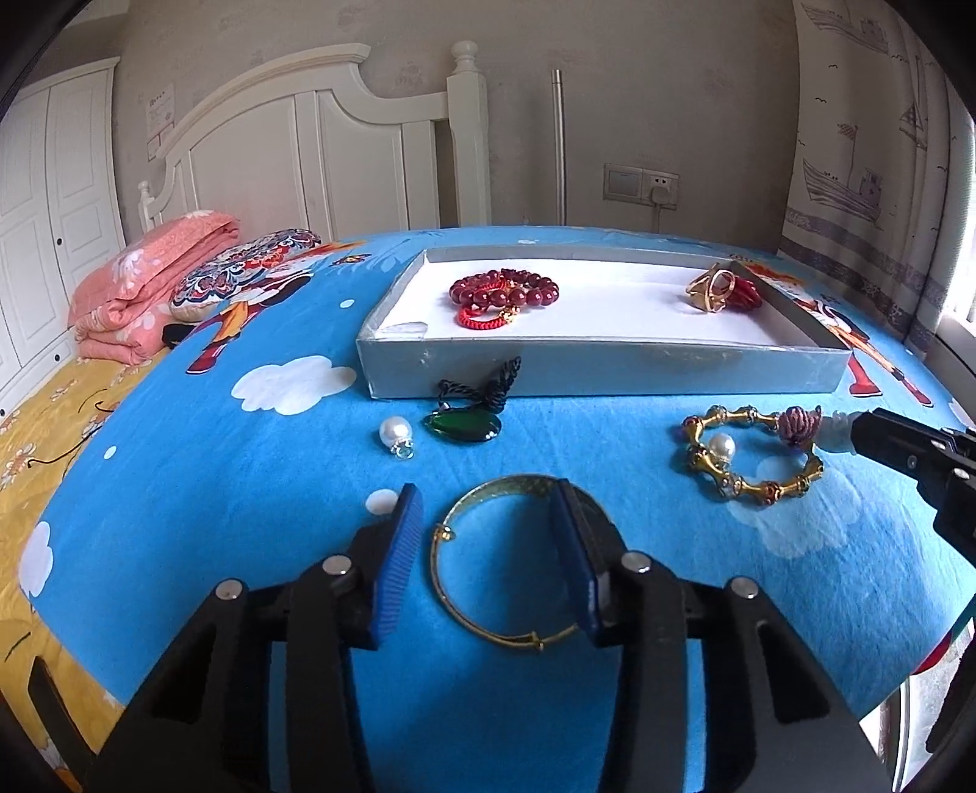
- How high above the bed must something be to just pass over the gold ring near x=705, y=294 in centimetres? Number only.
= 3.7
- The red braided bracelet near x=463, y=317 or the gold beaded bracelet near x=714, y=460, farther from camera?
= red braided bracelet
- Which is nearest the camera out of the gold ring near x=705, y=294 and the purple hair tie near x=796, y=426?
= purple hair tie
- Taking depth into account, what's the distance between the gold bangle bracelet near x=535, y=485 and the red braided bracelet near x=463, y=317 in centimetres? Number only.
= 13.9
